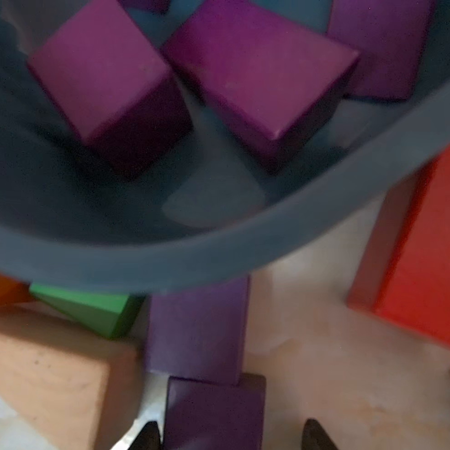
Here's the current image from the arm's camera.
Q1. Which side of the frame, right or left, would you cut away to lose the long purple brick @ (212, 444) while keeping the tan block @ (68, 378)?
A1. right

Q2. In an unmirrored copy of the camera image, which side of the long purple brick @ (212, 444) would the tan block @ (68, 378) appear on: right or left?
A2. left

